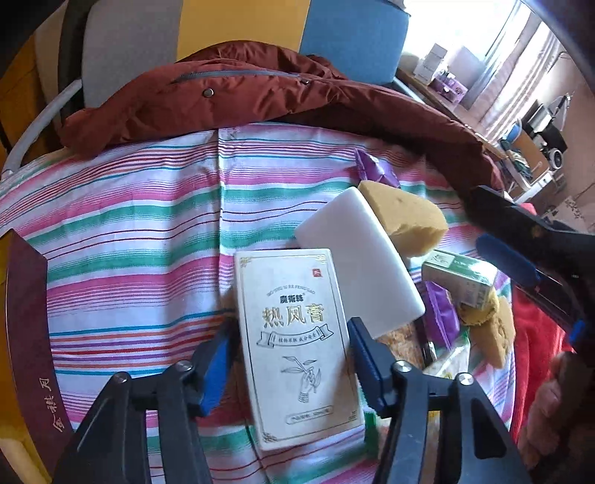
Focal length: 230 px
**Seen from the camera, which is farther off, the cream printed box near (297, 334) or the striped cloth near (129, 239)?
Options: the striped cloth | the cream printed box**
the striped cloth

**Find which of pixel (429, 373) and pixel (438, 247) lies farther from the camera.
Options: pixel (429, 373) | pixel (438, 247)**
pixel (438, 247)

**Camera-to-pixel (325, 375) range?
Options: 9.3 centimetres | 4.8 centimetres**
9.3 centimetres

